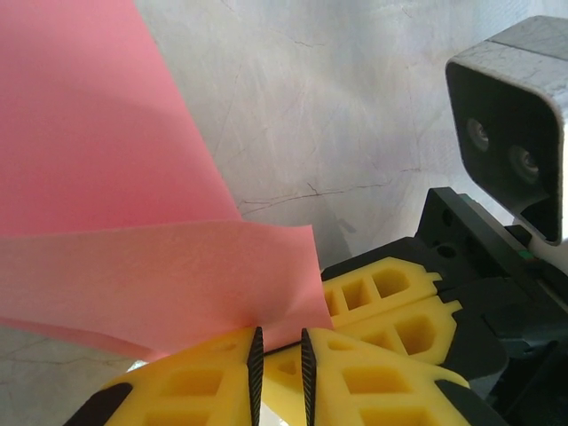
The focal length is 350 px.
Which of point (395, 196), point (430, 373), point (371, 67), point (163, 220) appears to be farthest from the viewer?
point (395, 196)

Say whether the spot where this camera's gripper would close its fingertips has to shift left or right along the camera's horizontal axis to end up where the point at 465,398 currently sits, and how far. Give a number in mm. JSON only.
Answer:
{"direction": "right", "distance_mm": 30}

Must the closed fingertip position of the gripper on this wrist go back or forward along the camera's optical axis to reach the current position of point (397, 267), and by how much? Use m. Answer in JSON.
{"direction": "forward", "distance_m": 0.024}

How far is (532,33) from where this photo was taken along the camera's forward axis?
80 millimetres

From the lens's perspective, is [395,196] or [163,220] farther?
[395,196]

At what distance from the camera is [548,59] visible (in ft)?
0.24

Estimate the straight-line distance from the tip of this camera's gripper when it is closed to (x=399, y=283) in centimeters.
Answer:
4.7

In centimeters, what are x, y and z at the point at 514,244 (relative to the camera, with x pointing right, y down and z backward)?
(7.9, 1.0, -11.6)

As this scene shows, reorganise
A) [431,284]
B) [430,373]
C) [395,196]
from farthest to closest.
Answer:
1. [395,196]
2. [431,284]
3. [430,373]

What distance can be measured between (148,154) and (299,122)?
5.8 centimetres

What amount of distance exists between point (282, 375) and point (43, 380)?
0.06 metres

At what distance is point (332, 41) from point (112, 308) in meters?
0.12

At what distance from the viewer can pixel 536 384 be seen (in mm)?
98

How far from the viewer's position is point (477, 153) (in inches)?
4.01

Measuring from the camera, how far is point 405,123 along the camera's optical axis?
0.18 metres

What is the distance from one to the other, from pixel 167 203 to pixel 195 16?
49 millimetres

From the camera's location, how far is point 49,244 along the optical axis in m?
0.06

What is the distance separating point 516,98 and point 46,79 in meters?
0.10

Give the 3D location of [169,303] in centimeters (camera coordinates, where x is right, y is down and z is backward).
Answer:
(-2.4, 1.9, -7.5)

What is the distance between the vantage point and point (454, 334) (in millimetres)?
93

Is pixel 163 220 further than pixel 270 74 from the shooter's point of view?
No

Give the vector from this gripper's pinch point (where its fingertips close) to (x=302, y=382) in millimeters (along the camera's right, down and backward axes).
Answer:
(6, 13, -6)

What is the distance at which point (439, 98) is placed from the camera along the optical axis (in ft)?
0.69

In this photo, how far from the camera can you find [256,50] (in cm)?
10.5

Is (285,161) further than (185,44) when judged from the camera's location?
Yes

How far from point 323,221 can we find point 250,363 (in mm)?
79

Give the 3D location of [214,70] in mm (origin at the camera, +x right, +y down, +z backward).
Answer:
(-18, -39, -95)
